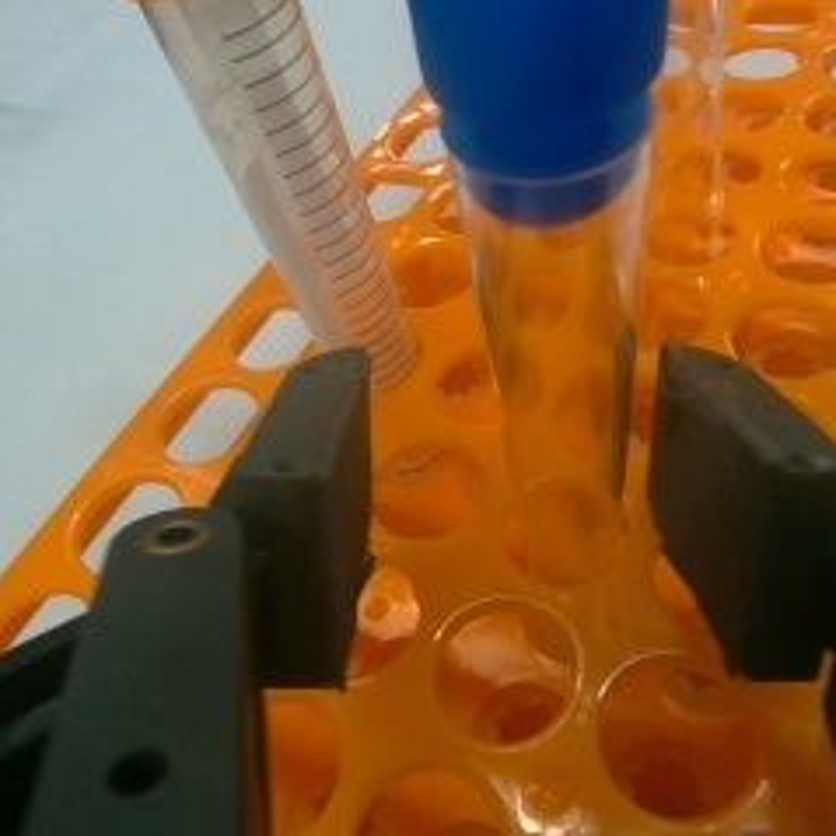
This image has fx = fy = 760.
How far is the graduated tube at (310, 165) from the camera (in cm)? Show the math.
Actual size ≈ 1.6 cm
Opposite edges: (243, 201), (349, 145)
Size in pixels = √((349 − 243)² + (201 − 145)²) = 120 px
Distance = focal length × actual size / size in pixels = 760 × 1.6 / 120 = 10.1 cm
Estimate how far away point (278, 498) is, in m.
0.070
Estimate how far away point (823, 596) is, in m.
0.071
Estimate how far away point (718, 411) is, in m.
0.077
